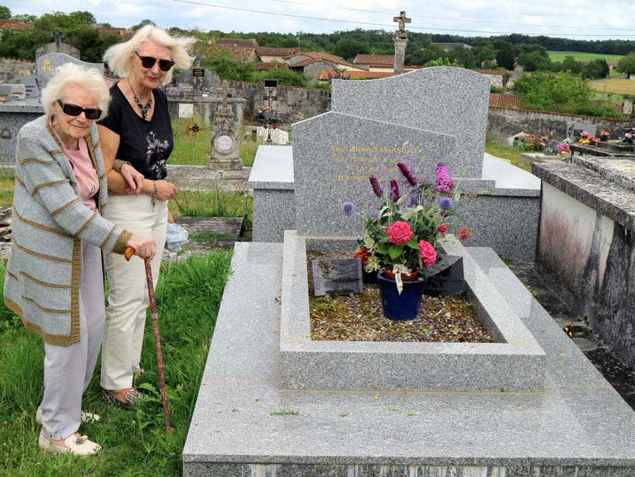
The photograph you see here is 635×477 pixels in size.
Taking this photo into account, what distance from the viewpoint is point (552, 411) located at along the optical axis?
10.5ft

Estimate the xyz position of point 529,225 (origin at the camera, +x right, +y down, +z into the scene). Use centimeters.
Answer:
(192, -12, 650)

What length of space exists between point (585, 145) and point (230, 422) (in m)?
9.25

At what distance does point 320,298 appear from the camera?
4.37m

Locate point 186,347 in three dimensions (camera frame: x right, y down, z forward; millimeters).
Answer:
(-739, 616, 4067)

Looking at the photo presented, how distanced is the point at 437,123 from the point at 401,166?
2.90m

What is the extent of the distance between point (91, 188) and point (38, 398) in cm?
116

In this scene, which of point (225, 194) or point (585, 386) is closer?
point (585, 386)

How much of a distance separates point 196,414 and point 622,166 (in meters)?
3.85

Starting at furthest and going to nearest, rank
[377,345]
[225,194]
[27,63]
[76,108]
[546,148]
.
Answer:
[27,63] → [546,148] → [225,194] → [377,345] → [76,108]

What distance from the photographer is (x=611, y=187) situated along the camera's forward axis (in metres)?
4.90

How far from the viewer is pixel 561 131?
70.4 ft

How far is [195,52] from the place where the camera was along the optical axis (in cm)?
3501

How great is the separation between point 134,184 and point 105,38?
41509mm

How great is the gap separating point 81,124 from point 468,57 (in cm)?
7881

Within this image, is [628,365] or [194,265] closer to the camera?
[628,365]

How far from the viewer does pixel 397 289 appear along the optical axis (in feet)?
12.7

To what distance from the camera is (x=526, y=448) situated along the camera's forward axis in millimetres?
2848

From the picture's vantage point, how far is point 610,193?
4.68 metres

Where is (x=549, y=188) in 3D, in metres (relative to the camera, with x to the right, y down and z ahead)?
(1.86, -0.40, 5.77)

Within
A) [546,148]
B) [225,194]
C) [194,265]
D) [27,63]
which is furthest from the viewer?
[27,63]

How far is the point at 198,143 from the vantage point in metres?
14.1

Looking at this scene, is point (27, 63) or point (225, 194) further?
point (27, 63)
